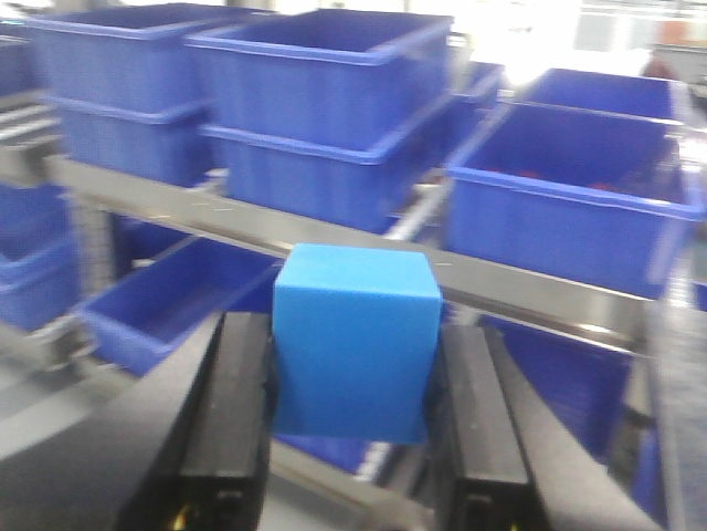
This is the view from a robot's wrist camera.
Q1. Could you estimate how far the matte sky-blue cube is from the camera?
[1] 50 millimetres
[2] 107 millimetres
A1. 2

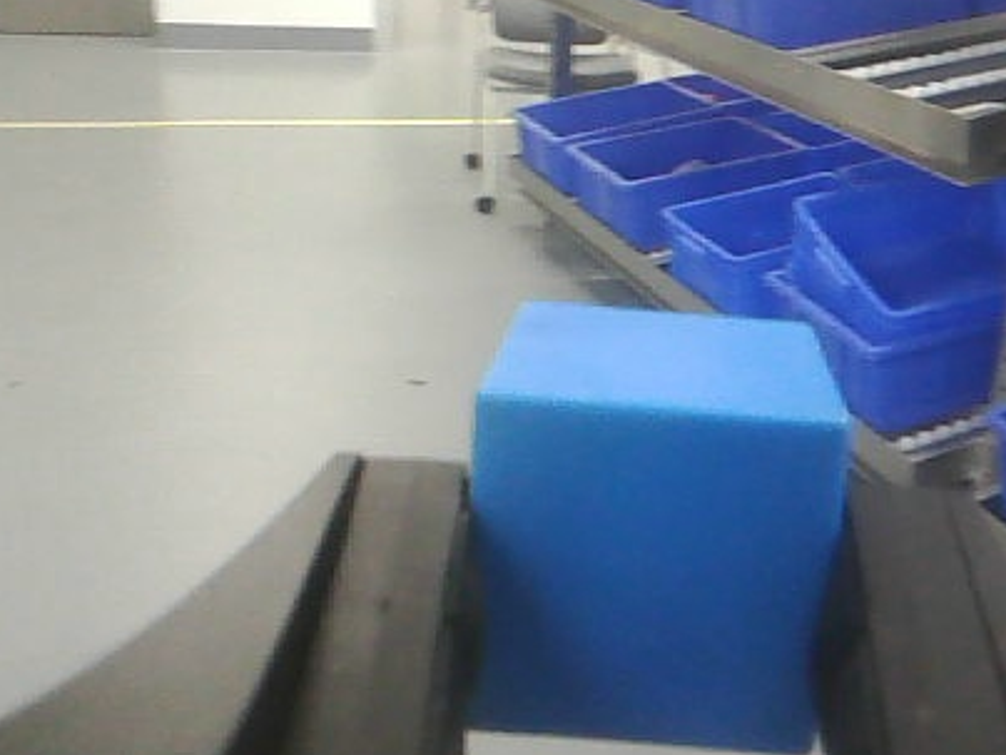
Q2. Could you estimate how far the sky-blue block is from the camera?
[1] 51 millimetres
[2] 106 millimetres
[3] 12 millimetres
[4] 25 millimetres
A2. 2

